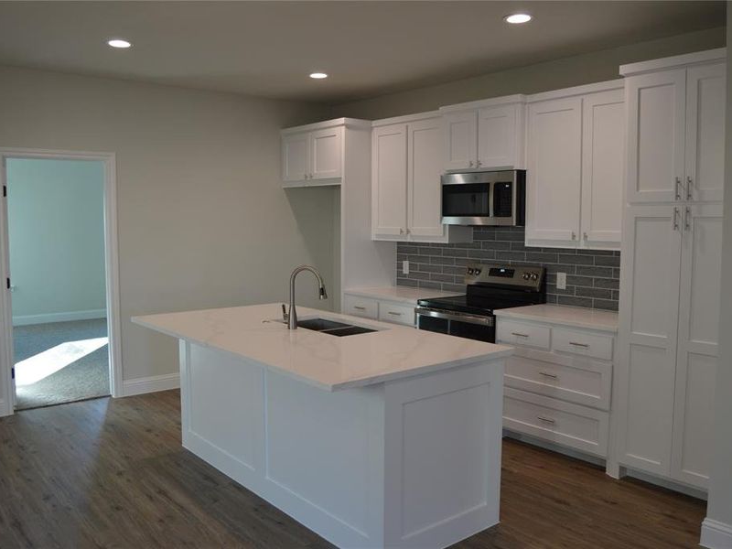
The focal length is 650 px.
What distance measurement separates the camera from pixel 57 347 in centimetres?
746

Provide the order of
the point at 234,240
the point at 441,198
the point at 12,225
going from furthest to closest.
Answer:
1. the point at 12,225
2. the point at 234,240
3. the point at 441,198

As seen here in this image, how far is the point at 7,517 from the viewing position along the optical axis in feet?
10.8

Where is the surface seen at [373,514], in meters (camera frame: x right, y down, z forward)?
(0.03, 1.00, 2.74)

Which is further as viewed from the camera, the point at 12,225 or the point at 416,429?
the point at 12,225

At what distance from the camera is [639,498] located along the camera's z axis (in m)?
3.51

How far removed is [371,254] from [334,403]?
2.92 m

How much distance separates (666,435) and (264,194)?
13.3ft

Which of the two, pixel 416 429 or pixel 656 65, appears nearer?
pixel 416 429

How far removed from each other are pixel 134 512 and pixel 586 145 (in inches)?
130

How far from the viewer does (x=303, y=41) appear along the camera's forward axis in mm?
4063

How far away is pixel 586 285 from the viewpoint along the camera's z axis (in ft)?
14.5

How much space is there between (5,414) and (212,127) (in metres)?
2.86

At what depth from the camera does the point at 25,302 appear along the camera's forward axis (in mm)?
8897

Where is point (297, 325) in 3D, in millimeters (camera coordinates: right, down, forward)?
(-399, 298, 3838)

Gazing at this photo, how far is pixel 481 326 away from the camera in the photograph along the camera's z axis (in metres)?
4.39

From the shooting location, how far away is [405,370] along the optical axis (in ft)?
8.64

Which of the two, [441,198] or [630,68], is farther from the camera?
[441,198]

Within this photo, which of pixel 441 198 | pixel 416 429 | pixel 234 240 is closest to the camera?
pixel 416 429

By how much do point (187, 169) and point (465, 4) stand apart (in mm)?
3166

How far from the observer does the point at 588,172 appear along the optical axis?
4029mm

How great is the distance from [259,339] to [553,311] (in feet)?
6.57

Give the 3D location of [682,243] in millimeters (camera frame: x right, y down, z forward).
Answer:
(1626, -158, 3365)
